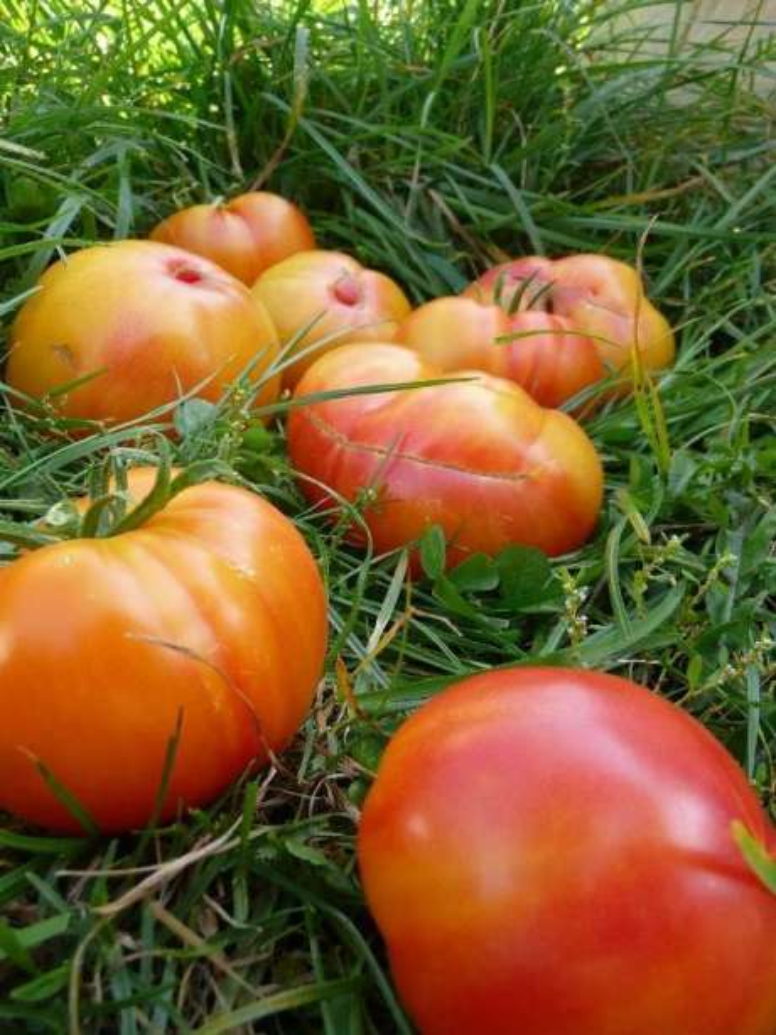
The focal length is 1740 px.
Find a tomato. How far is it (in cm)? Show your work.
Location: (444, 455)
Endpoints: (292, 411), (599, 505)
Apparent size = √((599 − 292)² + (505 − 411)²) = 321 px
Real size ≈ 9.7 cm
Distance = focal length × real size / apparent size = 1740 × 9.7 / 321 = 52.6 cm
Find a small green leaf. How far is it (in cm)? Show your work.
Location: (525, 576)
Endpoints: (505, 551), (544, 600)
Apparent size = √((544 − 505)² + (600 − 551)²) = 63 px
Real size ≈ 1.8 cm
Distance = focal length × real size / apparent size = 1740 × 1.8 / 63 = 49.7 cm
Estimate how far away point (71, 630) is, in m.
0.398
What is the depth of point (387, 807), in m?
0.391
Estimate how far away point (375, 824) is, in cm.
39.2
